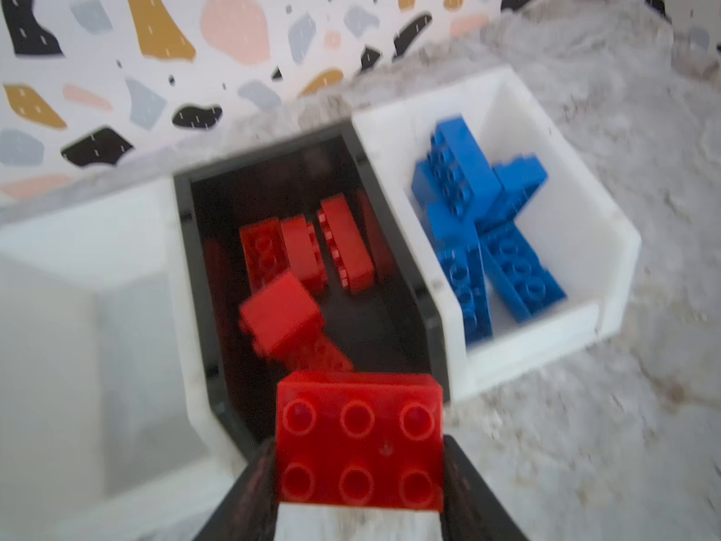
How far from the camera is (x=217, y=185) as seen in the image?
19.9cm

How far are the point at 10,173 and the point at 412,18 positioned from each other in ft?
1.402

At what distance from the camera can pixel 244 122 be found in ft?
1.041

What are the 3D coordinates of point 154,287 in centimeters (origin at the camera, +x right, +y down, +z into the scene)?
(-16.8, 1.3, 24.5)

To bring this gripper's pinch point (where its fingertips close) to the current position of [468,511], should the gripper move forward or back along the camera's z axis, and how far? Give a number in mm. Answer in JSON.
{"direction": "back", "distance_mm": 29}

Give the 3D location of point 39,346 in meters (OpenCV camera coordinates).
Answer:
(-0.201, 0.044, 0.185)

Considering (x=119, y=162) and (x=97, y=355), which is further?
(x=119, y=162)

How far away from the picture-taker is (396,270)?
0.568ft

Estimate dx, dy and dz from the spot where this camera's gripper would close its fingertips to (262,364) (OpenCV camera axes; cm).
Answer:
(-6.3, 0.3, 10.4)

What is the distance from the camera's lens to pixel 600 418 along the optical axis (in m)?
0.206

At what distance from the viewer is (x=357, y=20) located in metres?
0.320

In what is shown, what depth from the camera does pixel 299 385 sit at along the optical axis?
3.31 inches

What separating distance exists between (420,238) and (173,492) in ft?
0.615

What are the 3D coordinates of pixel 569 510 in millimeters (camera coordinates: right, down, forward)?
(133, 142, 187)

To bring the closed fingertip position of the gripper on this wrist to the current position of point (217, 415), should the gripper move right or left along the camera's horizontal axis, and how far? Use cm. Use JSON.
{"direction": "left", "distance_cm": 6.7}

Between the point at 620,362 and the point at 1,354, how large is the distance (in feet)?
1.288

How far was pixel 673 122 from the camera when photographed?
30.4 centimetres

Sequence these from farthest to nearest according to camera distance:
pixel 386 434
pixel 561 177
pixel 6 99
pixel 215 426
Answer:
pixel 6 99
pixel 561 177
pixel 215 426
pixel 386 434

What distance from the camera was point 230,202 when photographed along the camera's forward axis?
0.213m

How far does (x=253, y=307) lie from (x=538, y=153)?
0.207 metres

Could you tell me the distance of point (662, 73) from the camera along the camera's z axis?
1.077ft

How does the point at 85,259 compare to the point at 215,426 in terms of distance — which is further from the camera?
the point at 85,259

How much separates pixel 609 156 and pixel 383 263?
0.255 m

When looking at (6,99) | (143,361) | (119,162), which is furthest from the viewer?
(119,162)

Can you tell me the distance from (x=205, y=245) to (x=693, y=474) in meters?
0.337

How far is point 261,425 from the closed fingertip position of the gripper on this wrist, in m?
0.096

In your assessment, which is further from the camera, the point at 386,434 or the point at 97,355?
the point at 97,355
